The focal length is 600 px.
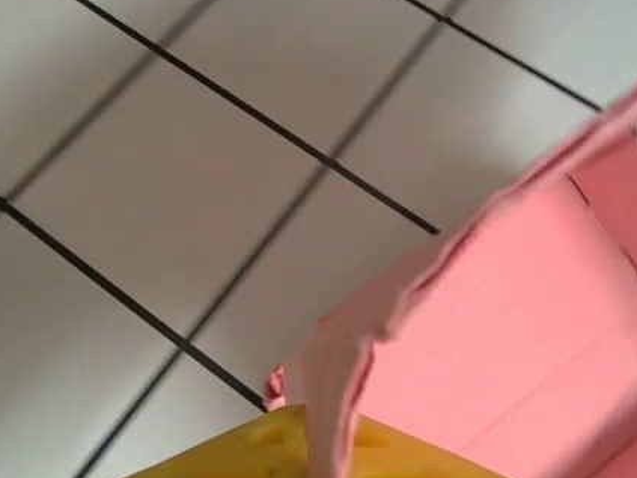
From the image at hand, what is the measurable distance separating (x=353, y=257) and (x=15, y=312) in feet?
0.45

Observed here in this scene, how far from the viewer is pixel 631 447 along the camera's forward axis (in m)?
0.23

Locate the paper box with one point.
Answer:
[344, 416]

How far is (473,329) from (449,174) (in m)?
0.08

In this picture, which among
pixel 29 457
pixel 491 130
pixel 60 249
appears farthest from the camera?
pixel 491 130

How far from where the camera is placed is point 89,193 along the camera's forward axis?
0.25 metres

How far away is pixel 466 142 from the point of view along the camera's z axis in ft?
0.89

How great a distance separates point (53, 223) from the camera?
247 mm

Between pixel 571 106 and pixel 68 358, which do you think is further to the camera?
pixel 571 106

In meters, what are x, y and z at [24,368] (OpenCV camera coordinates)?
(-0.113, 0.050, 0.227)

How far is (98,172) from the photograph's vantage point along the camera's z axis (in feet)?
0.84

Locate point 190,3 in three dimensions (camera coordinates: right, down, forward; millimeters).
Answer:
(-63, -116, 289)

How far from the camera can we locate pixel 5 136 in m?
0.26

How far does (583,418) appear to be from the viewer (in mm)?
227

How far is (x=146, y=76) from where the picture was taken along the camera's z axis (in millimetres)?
274

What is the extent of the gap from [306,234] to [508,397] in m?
0.10

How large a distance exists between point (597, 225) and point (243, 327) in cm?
14.6

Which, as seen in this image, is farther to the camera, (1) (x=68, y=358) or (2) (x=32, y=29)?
(2) (x=32, y=29)
